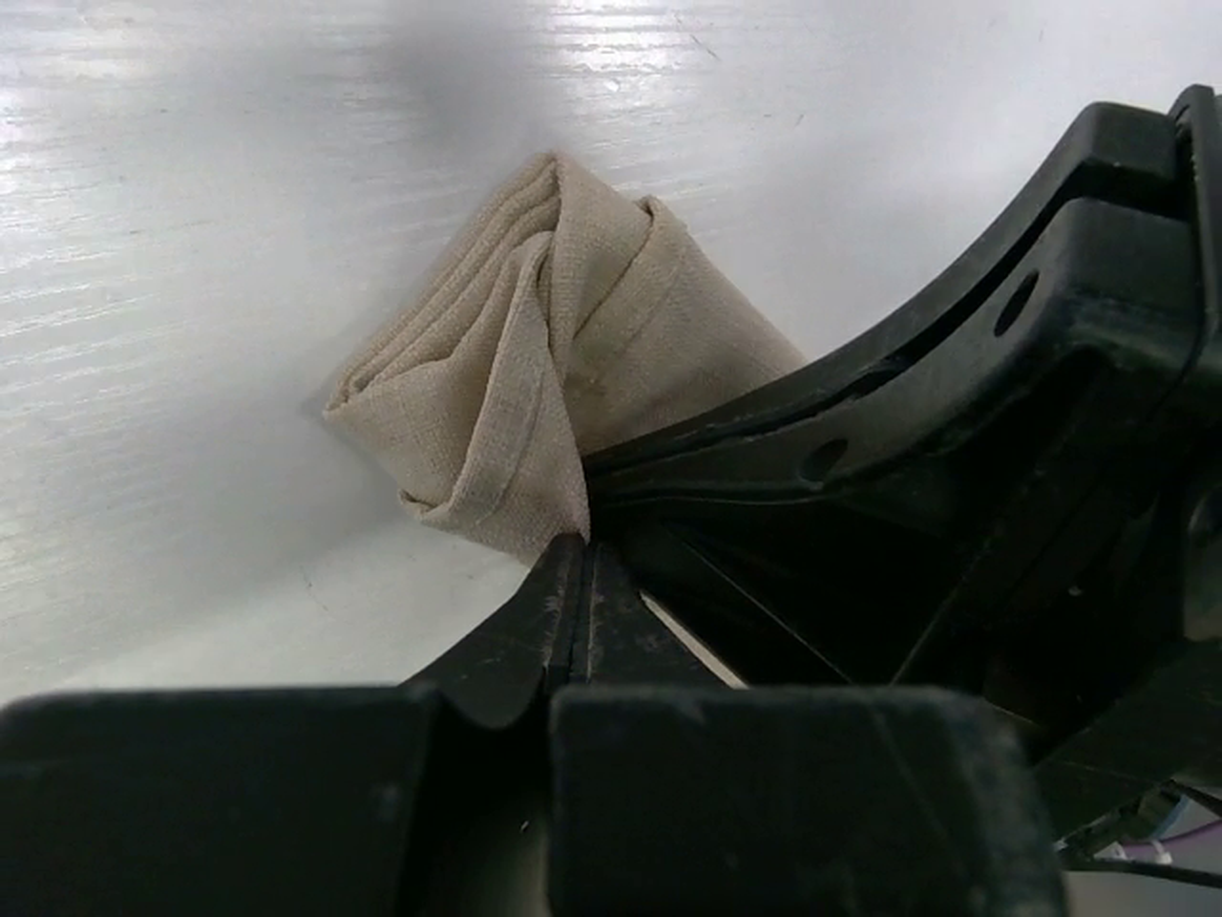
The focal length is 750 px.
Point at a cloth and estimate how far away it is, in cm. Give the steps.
Position in the image: (575, 325)
Edge pixels: (403, 501), (690, 240)
Apparent size = √((690 - 403)² + (501 - 240)²) = 388 px
Real size ≈ 8.1 cm
Depth = focal length · real size / apparent size = 750 · 8.1 / 388 = 15.7 cm
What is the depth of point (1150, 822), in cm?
48.4
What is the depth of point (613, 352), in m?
0.16
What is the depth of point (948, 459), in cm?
9.0
